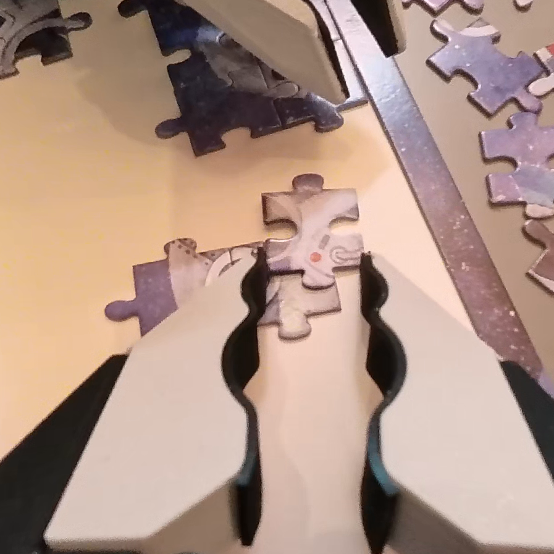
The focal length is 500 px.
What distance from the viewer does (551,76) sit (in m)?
0.171

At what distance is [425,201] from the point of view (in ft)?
0.529

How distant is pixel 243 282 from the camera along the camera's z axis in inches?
4.61

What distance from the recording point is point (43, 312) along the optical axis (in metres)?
0.162

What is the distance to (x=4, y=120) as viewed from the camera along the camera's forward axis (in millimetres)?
186

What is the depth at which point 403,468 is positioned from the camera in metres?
0.070

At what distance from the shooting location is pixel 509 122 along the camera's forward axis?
168mm

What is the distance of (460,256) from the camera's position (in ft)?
0.506

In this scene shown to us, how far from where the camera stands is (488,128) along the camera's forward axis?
169 millimetres
